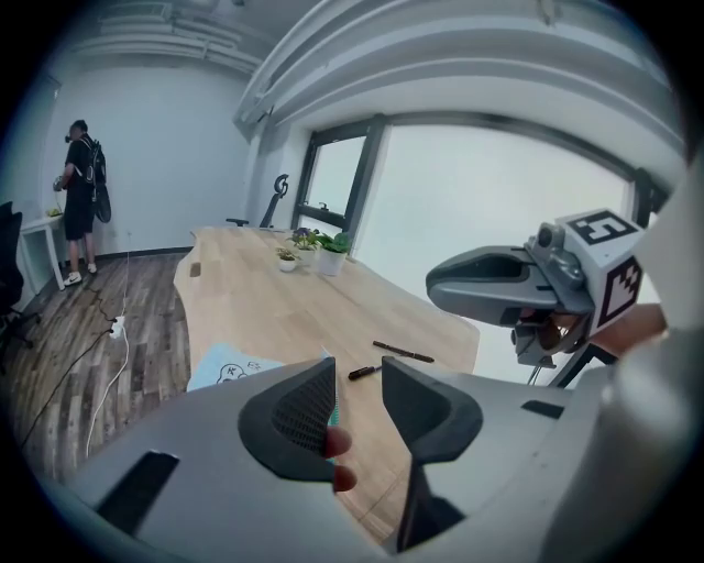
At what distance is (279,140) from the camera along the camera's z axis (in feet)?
4.887

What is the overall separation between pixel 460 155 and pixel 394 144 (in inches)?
19.64

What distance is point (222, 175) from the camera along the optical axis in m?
1.753

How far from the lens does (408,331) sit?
42.1 centimetres

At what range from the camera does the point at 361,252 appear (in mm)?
1346

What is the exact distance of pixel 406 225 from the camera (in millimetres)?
1055

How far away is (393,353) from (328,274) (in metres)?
0.382

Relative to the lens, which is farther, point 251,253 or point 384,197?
point 384,197

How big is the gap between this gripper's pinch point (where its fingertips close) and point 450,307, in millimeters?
76

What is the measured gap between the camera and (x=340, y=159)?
1338 millimetres

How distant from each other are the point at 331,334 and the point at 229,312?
0.228 metres

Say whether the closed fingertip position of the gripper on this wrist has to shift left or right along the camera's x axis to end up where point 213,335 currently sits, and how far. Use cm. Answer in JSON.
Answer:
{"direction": "left", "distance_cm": 26.5}

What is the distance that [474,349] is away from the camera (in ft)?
1.344

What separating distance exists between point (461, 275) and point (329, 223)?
1471mm

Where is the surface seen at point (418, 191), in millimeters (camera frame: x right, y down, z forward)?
(405, -563, 964)

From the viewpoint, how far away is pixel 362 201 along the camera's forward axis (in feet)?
3.937

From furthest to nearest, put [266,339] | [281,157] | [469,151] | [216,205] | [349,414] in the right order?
[216,205] > [281,157] > [469,151] > [266,339] > [349,414]

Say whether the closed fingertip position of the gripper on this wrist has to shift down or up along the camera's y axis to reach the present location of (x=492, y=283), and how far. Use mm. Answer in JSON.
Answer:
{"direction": "up", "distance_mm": 50}

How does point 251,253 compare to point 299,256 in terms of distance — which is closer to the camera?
point 299,256

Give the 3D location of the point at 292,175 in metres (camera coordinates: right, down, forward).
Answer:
(-0.695, -1.132, 1.576)

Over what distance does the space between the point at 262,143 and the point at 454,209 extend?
2442 mm

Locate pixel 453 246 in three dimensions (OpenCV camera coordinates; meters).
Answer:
(0.566, -0.186, 0.872)

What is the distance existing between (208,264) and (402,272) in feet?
3.462

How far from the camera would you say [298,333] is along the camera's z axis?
1.033 feet

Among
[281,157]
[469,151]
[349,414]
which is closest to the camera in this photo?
[349,414]

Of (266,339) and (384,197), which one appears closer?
(266,339)

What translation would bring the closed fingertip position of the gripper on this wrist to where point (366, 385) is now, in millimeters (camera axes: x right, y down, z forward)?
(10, 123, 137)
